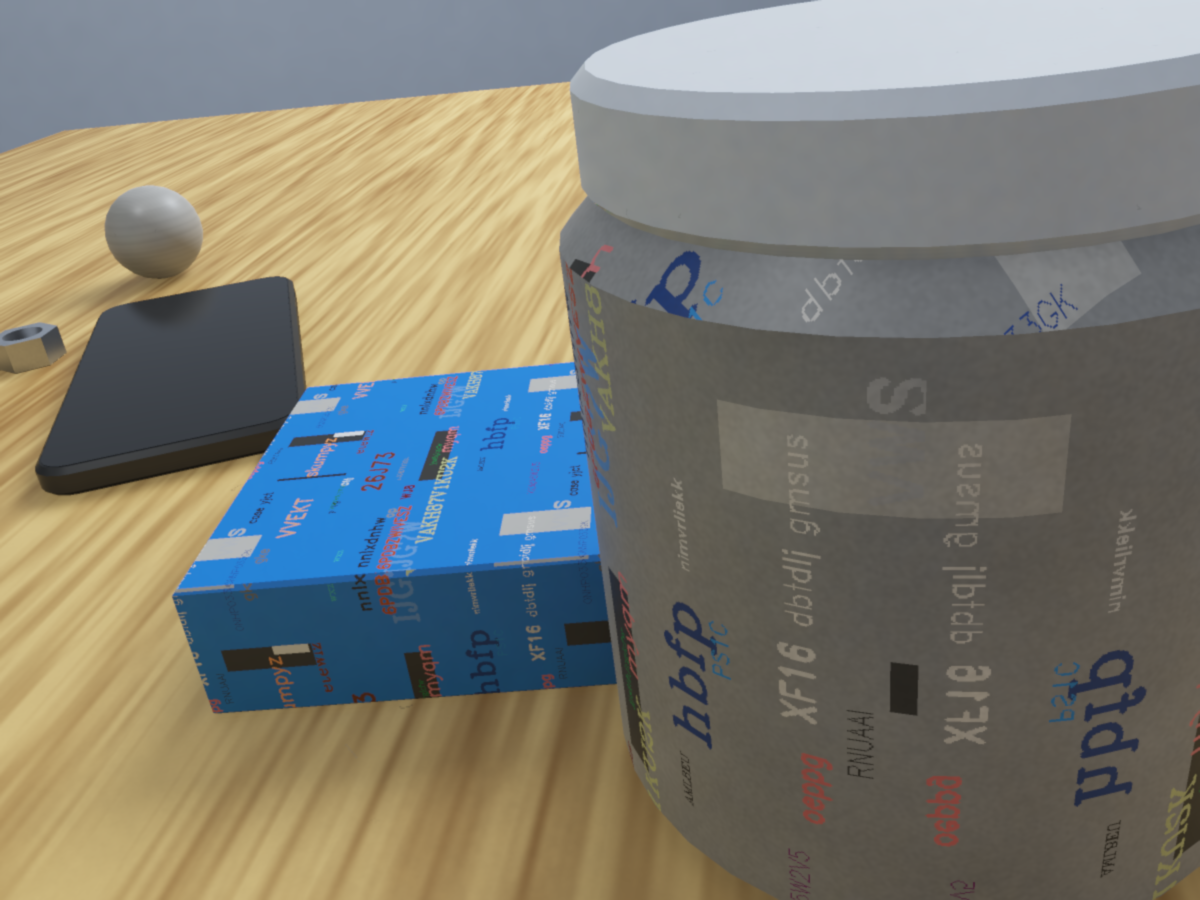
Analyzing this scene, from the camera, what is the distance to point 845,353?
0.096 m

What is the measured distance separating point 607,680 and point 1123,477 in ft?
0.337

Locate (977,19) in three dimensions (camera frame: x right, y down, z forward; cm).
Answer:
(4.2, -4.8, 12.0)

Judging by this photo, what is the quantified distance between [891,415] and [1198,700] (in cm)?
5.1

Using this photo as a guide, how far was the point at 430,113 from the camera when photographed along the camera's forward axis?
74.6 cm

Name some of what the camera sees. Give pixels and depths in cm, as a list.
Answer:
- jar (902, 438): 9.8 cm
- ball (153, 232): 42.2 cm

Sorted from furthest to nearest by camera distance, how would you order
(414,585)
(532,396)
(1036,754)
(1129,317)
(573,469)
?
(532,396) → (573,469) → (414,585) → (1036,754) → (1129,317)

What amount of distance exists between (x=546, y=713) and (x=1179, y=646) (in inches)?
3.93

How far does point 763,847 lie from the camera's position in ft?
0.432

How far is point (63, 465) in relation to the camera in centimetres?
27.0

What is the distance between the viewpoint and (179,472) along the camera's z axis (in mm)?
278

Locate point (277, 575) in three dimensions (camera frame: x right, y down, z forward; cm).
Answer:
(-5.3, 2.1, 17.7)

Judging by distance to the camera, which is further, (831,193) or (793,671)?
(793,671)

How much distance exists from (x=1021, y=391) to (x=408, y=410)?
0.517 feet

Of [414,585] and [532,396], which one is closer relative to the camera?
[414,585]

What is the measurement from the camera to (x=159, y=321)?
36.7cm

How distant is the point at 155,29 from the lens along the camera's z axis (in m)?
2.769

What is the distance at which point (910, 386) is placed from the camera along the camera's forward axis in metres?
0.095
